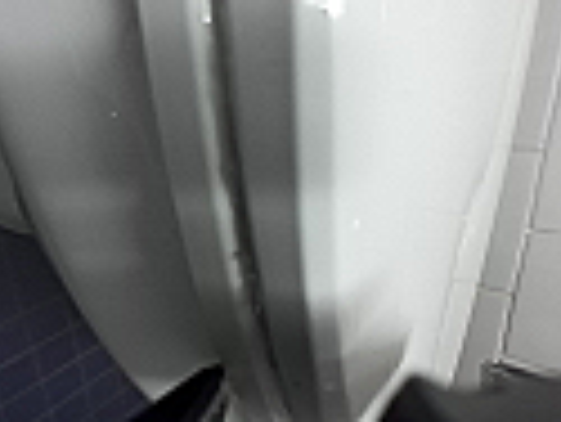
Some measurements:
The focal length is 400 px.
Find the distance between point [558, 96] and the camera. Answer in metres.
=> About 0.353 m.
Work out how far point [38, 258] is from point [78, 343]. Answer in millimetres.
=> About 142 mm.
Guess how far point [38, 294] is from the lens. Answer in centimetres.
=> About 50.1 cm.
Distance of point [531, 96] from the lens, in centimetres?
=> About 36.3 cm.
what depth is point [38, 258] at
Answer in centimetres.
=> About 49.8 cm.
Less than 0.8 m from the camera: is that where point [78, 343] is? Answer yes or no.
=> Yes.
